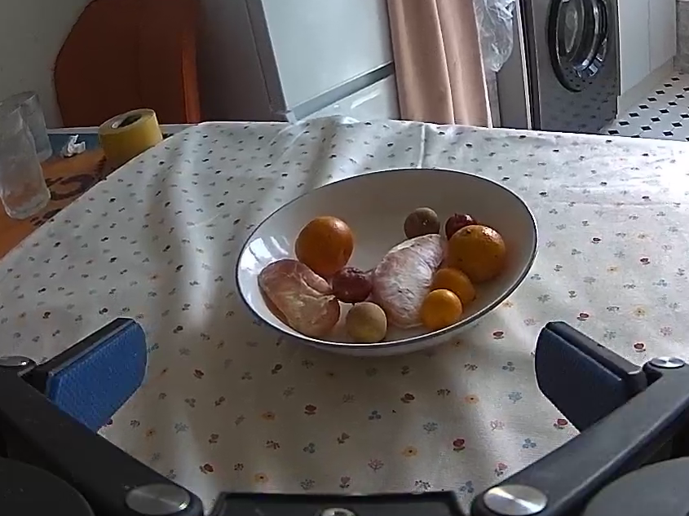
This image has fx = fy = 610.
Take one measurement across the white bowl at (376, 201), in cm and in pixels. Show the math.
Physical size: about 20.3 cm
Edges: (240, 294), (537, 231)
Size in the image = sqrt((537 - 240)^2 + (294 - 231)^2) = 304 px
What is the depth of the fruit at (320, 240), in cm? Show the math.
Physical size: about 3.9 cm
Edges: (303, 229), (348, 259)
Size in the image = sqrt((348 - 303)^2 + (259 - 229)^2) = 54 px
Depth = focal length * physical size / size in the image = 610 * 3.9 / 54 = 44.1 cm
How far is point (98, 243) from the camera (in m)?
0.56
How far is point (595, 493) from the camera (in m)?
0.06
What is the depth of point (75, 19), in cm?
143.4
